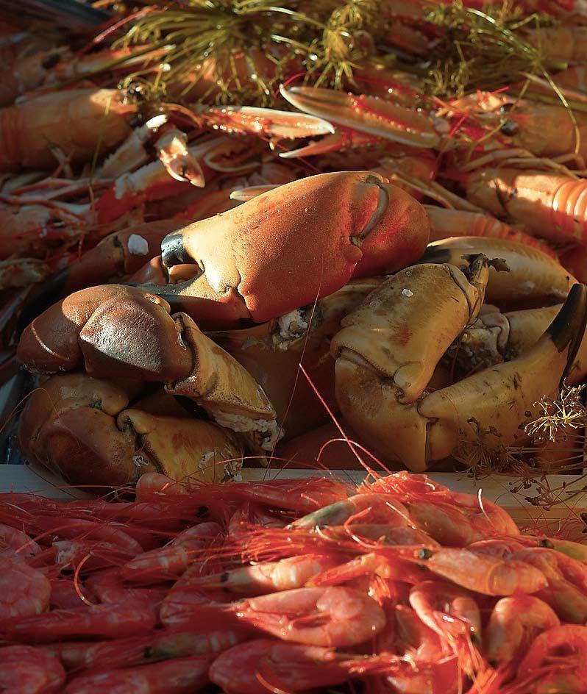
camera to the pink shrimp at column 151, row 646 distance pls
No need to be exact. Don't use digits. forty-three centimetres
